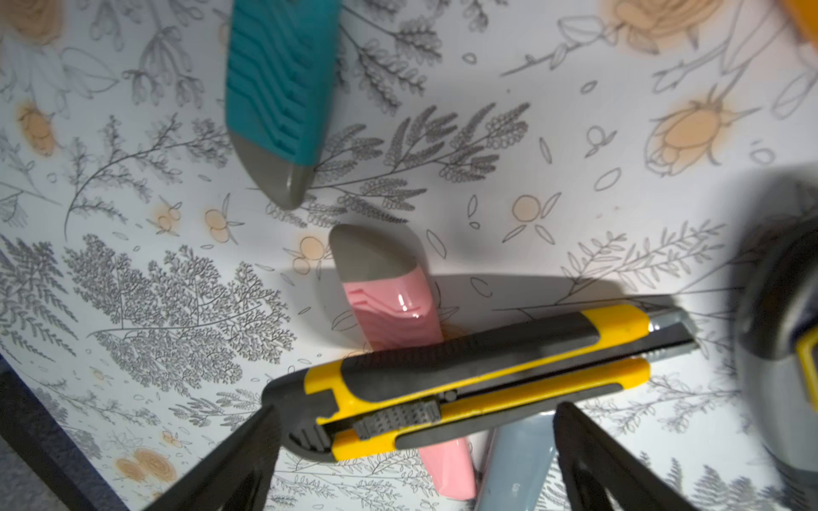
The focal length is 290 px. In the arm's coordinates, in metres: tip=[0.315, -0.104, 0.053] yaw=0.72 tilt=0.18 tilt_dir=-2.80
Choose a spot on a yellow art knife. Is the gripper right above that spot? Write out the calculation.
Yellow art knife: pixel (479, 376)
Going straight down, the gripper lands at: (416, 401)
Error right in the picture ≈ 0.021 m
Error up in the picture ≈ 0.010 m
Picture right, in the arm's axes = (cos(yaw), sin(yaw)) = (cos(0.72), sin(0.72)) = (0.752, 0.659)
Picture up, in the arm's axes = (-sin(yaw), cos(yaw)) = (-0.659, 0.752)
Move = error right × picture right + error up × picture up = 0.021 × (0.752, 0.659) + 0.010 × (-0.659, 0.752) = (0.009, 0.021) m
Goal = tip + move = (0.315, -0.104) + (0.009, 0.021) = (0.324, -0.083) m
Length of the move = √(0.009² + 0.021²) = 0.023 m
Lined up (within 0.02 m)? 0.023 ≥ 0.02, so no
